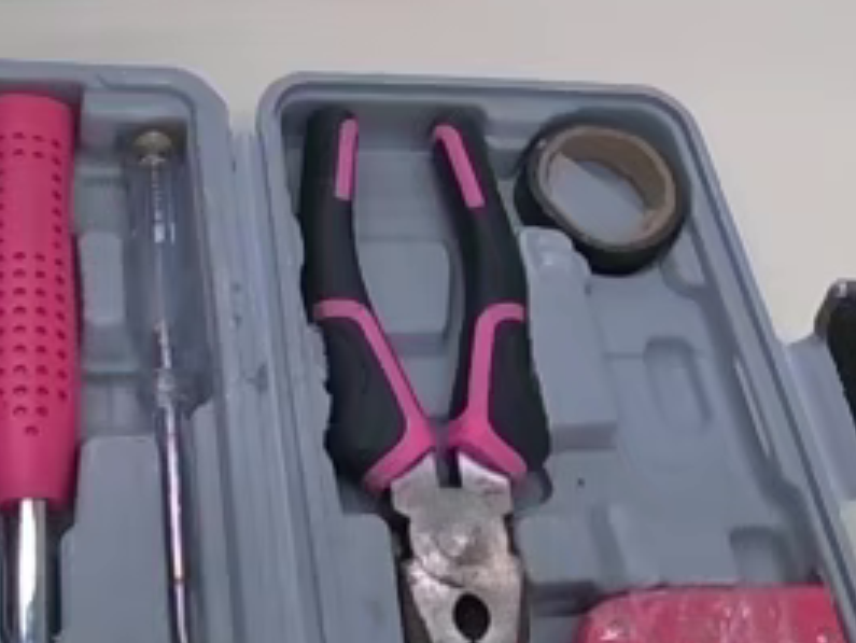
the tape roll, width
I'd put it at 4.2 centimetres.
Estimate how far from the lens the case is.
It's 29.4 centimetres away.
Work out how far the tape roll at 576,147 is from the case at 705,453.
Somewhere around 8.6 centimetres.
